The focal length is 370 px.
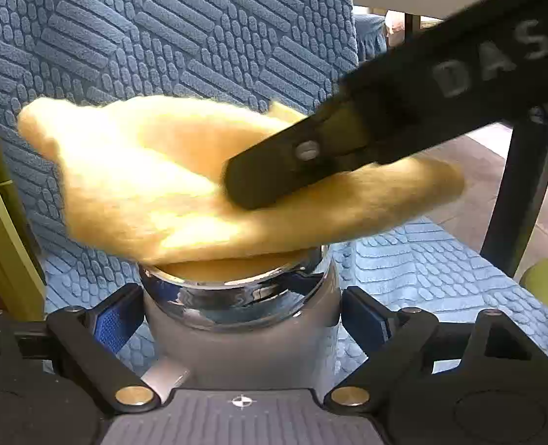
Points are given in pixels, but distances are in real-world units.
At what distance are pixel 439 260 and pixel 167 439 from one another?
26.6cm

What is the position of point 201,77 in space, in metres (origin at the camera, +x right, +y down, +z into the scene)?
(-0.057, -0.116, 0.274)

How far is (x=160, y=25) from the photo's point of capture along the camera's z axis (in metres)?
0.24

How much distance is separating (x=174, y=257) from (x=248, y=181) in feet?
0.11

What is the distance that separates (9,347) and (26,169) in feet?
0.75

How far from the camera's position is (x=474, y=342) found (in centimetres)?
7.8

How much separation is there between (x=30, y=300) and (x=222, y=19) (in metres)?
0.44

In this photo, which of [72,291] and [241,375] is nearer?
[241,375]

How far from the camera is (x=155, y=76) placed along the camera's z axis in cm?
25.7

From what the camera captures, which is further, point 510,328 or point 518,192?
point 518,192

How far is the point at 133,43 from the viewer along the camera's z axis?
239 mm

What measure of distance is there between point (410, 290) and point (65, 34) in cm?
31.5

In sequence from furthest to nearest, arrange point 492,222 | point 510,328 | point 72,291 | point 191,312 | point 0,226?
point 492,222 > point 0,226 > point 72,291 > point 191,312 > point 510,328

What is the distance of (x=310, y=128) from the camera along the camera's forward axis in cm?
8.6

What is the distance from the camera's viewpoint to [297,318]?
0.11 m

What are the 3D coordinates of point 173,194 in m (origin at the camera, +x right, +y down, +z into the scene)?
(-0.032, -0.009, 0.114)

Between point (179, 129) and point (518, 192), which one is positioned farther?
point (518, 192)

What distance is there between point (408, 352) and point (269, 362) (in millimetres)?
51

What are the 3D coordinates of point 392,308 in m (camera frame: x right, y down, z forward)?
(0.083, 0.060, 0.241)

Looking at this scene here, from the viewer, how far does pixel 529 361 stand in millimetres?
69

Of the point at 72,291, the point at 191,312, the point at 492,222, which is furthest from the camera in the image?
the point at 492,222

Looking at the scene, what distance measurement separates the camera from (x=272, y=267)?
108 millimetres

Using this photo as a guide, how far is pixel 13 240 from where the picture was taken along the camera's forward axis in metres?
0.37
